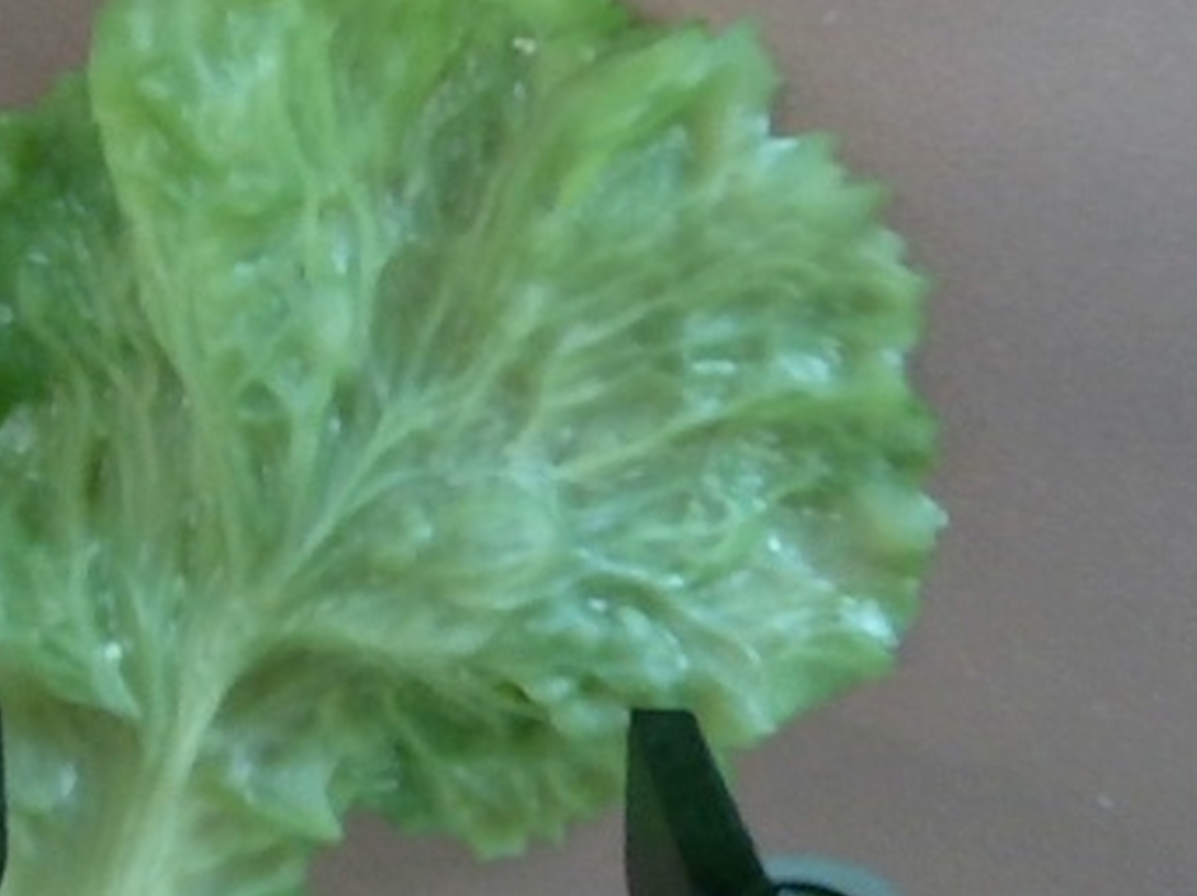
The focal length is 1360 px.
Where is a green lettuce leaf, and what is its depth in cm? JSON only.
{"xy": [390, 393], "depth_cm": 13.8}
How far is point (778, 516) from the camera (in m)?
0.15
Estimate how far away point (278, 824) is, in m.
0.15
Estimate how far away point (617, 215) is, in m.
0.14
